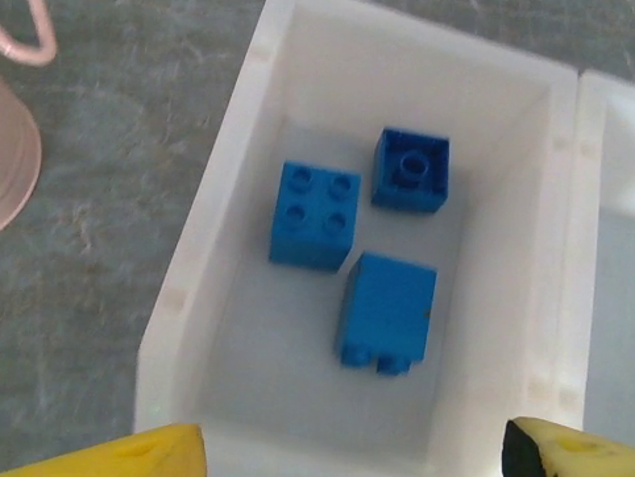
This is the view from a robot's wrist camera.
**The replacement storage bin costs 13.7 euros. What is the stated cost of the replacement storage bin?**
13.7 euros

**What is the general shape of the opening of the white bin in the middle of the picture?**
Roughly rectangular

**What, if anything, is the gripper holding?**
Nothing

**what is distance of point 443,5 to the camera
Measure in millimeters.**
299

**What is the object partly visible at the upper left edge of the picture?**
It is a pink, rounded object with a curved pink piece above it.

